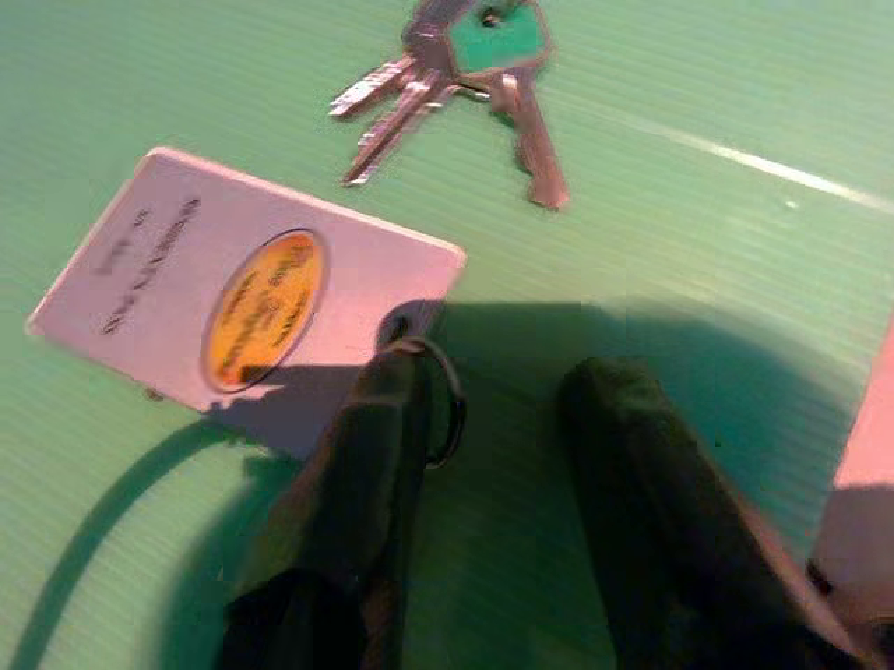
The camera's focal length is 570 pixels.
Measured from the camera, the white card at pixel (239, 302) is 11.8 cm away.
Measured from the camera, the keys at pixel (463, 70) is 11.9 cm away.
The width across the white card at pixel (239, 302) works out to 5.0 cm.
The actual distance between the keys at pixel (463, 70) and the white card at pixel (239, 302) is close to 6.7 cm.
